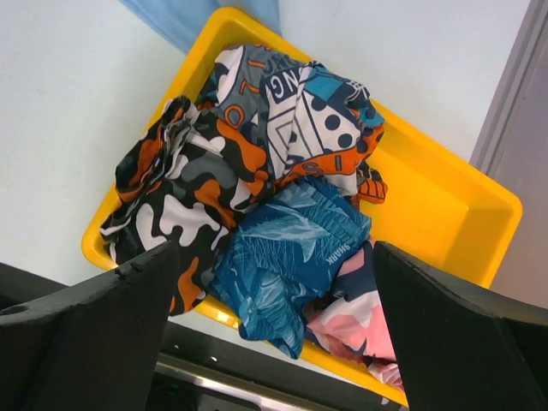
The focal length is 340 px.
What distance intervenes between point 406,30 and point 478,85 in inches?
4.52

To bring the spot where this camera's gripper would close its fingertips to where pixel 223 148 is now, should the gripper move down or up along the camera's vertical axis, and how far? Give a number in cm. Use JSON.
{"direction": "up", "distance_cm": 6.5}

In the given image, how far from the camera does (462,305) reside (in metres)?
0.08

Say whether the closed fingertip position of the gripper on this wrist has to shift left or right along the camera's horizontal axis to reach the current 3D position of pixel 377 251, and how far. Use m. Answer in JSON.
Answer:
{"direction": "right", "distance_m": 0.044}

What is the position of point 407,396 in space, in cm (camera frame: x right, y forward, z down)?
(4.3, 11.1, 6.3)

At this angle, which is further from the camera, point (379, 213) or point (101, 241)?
point (379, 213)

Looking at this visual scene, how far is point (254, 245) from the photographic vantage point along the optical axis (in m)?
0.28

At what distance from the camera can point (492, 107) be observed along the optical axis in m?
0.42

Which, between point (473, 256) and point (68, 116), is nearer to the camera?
point (68, 116)

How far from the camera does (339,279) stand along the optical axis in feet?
0.96

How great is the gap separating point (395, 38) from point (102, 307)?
0.41 meters

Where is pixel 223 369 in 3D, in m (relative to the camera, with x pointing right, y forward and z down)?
(-0.059, 0.362, 0.176)

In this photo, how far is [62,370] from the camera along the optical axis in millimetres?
70

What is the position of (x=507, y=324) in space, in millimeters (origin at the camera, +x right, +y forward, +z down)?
(43, 62, 22)

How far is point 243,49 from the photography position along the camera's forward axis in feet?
0.87

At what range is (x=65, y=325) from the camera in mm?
70

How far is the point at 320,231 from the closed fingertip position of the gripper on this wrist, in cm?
13.7

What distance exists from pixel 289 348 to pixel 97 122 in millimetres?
279

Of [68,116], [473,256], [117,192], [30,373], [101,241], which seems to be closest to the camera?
[30,373]

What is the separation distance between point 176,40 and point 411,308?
1.115ft

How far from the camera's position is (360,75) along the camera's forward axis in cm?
37.9

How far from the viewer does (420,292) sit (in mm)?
99

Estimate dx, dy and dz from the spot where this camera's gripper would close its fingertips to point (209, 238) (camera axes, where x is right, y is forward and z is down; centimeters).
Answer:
(-5.4, 11.9, 0.8)

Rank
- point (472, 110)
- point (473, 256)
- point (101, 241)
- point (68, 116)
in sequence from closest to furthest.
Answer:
point (101, 241), point (68, 116), point (473, 256), point (472, 110)

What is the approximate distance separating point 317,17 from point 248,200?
227 mm

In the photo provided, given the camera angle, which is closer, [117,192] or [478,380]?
[478,380]

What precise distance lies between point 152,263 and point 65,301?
0.04 meters
